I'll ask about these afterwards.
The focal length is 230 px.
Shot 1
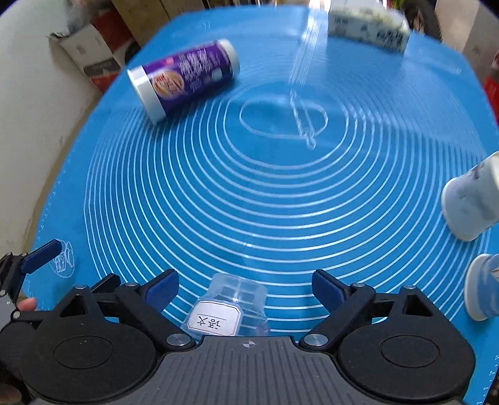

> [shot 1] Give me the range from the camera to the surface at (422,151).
0.200 m
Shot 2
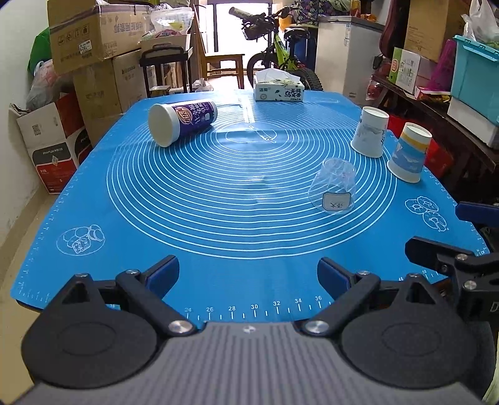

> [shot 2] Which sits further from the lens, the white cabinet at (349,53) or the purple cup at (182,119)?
the white cabinet
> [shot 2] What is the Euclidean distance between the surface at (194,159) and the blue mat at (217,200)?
0.111 m
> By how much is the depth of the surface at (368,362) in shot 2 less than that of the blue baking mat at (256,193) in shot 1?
0.180 m
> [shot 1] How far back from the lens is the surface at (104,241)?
0.239 m
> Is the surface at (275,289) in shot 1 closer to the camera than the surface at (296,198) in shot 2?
yep
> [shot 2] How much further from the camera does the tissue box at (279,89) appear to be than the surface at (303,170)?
0.223 m
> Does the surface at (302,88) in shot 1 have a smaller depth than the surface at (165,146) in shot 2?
yep
